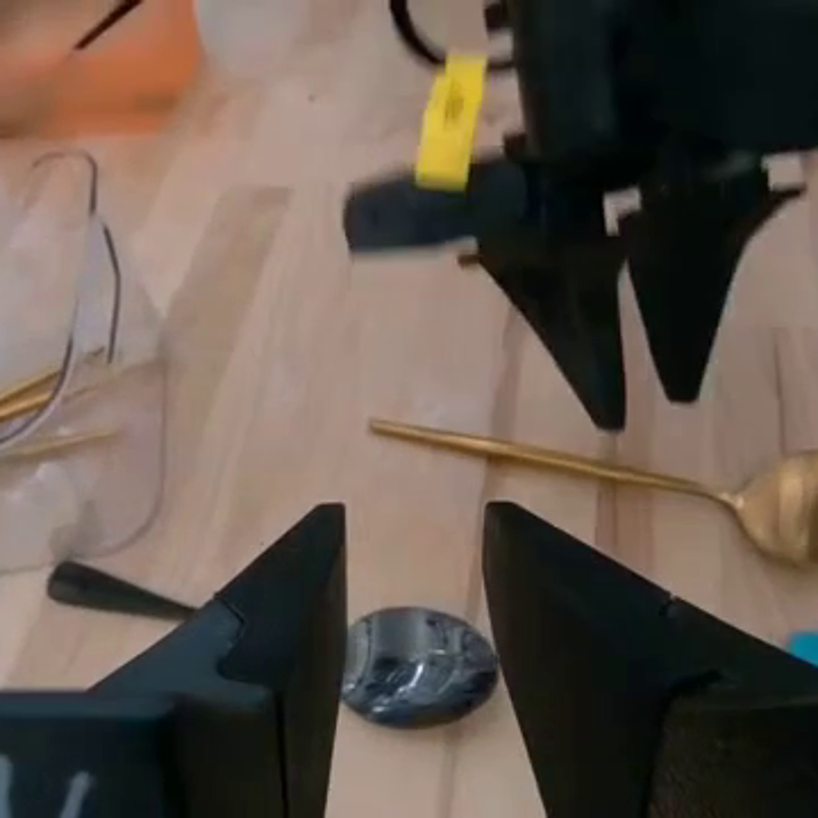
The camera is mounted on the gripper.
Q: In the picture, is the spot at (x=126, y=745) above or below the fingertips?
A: below
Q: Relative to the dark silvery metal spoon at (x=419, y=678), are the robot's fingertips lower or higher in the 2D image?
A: higher
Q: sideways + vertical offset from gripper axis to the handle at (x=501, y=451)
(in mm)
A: right by 59 mm, down by 69 mm
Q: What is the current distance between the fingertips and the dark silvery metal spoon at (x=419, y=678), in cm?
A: approx. 16.6 cm
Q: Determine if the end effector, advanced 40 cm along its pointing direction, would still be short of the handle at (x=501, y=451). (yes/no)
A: no
